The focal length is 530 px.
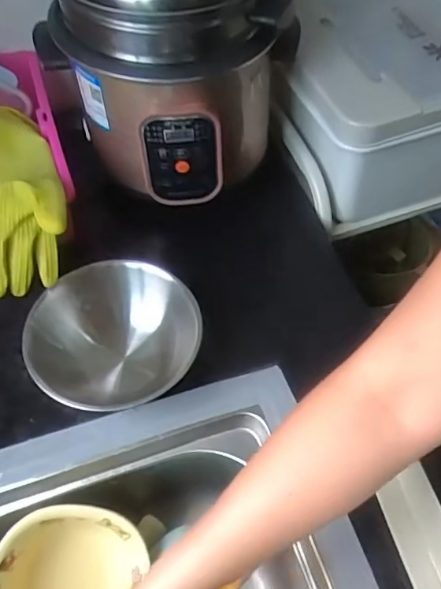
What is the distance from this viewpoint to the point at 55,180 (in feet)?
1.88

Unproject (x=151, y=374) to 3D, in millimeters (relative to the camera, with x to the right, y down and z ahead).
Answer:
(-75, 90, 587)

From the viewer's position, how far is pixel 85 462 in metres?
0.51

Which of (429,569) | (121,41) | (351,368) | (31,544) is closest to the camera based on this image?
(351,368)

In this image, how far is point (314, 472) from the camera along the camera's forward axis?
33.5cm

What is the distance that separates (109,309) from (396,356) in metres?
0.34

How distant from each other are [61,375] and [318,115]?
0.38 m

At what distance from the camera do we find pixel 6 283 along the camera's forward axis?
0.59 meters

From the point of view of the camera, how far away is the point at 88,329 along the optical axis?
528mm

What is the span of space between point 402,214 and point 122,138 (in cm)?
39.4

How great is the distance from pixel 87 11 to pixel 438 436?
0.46 metres

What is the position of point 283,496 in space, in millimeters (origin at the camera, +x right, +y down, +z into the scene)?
(41, 133, 340)

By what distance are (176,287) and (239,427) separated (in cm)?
15.7

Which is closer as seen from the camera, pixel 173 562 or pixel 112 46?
pixel 173 562

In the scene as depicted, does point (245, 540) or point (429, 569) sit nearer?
point (245, 540)

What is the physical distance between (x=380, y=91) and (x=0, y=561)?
24.39 inches

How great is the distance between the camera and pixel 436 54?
2.074 feet

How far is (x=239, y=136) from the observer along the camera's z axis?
689 millimetres

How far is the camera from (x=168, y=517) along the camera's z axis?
1.995 ft

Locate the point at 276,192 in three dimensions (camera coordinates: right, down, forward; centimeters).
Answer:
(7.4, -13.0, 68.7)

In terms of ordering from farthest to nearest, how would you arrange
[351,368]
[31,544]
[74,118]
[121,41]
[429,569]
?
[74,118] → [31,544] → [121,41] → [429,569] → [351,368]

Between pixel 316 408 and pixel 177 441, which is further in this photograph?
pixel 177 441

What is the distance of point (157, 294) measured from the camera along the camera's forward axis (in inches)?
22.26
